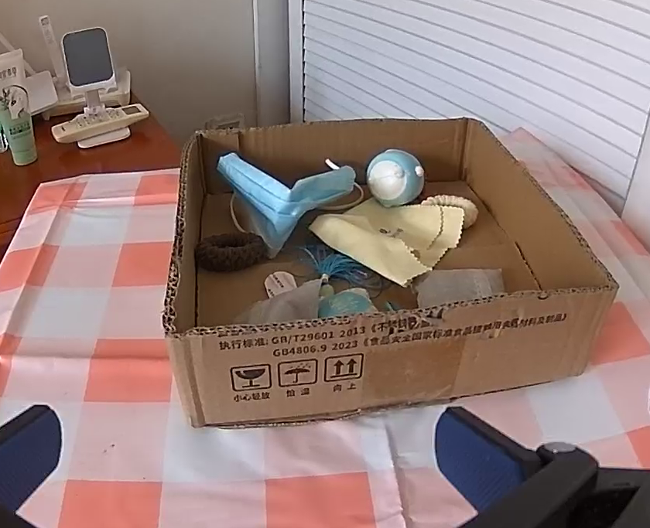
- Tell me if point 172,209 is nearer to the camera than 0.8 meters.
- Yes.
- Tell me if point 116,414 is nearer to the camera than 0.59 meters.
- Yes.
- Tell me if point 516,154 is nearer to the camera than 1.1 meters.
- Yes.
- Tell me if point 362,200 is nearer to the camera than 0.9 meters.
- Yes.
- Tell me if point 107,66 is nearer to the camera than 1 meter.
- Yes.
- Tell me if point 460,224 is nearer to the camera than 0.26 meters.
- No.
